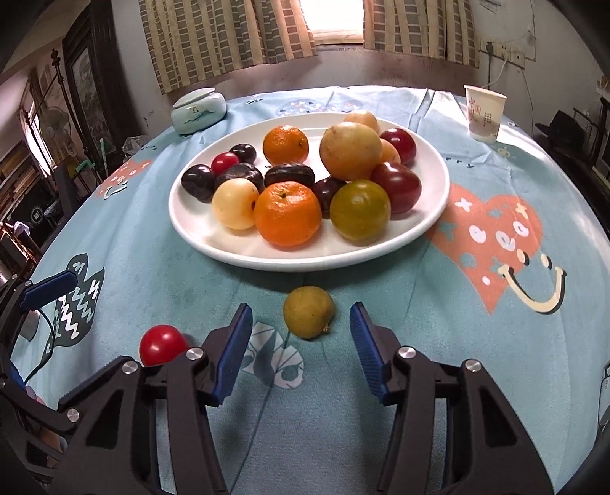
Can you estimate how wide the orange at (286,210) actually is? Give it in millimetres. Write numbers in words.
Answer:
forty-three millimetres
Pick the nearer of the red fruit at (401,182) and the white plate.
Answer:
the red fruit
